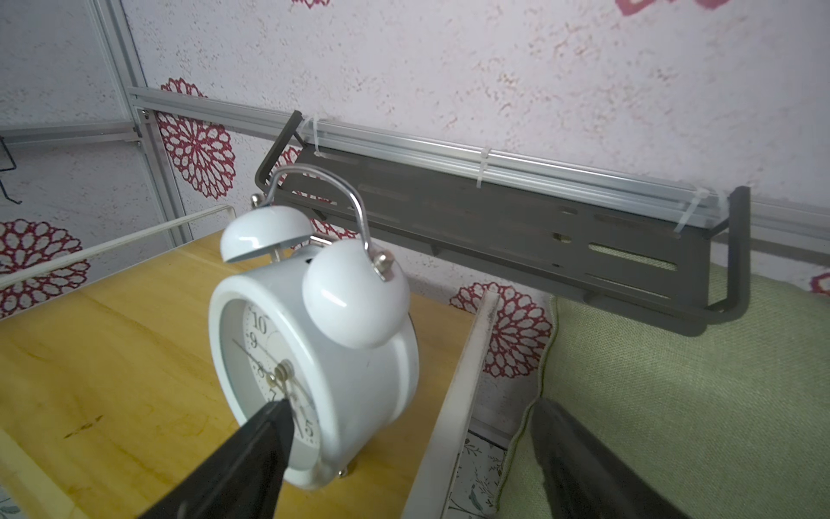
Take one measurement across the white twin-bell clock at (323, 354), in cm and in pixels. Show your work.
Physical span ~ 9.3 cm
Edges: (245, 213), (370, 438)
Apparent span = sqrt((370 - 245)**2 + (438 - 213)**2) = 257 px
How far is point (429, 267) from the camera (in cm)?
47.9
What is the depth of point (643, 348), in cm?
27.2
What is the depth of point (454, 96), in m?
0.354
